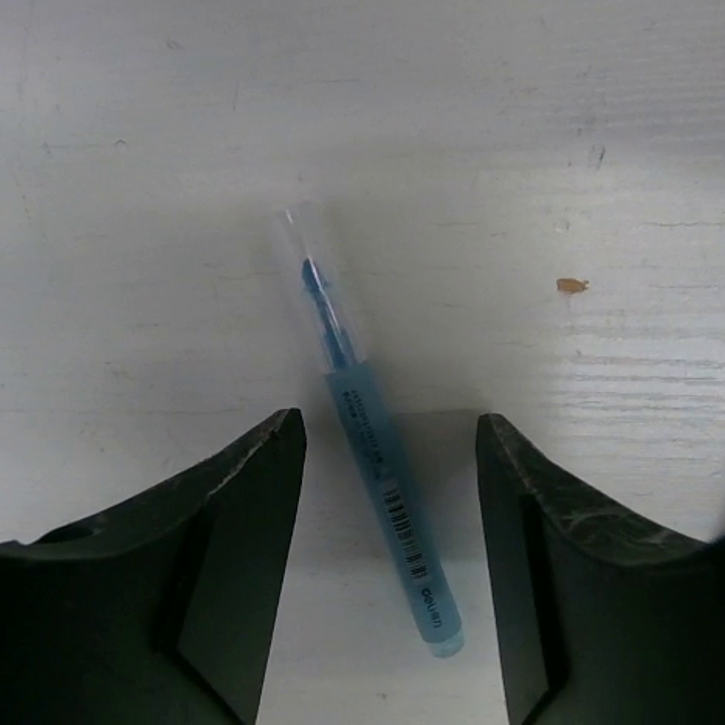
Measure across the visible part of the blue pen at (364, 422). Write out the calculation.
True size ≈ 12.5 cm
Edge pixels: (290, 207), (445, 655)
Size in the image = √((445 − 290)² + (655 − 207)²) = 474 px
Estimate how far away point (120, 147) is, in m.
0.144
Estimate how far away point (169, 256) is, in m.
0.149
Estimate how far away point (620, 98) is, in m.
0.131
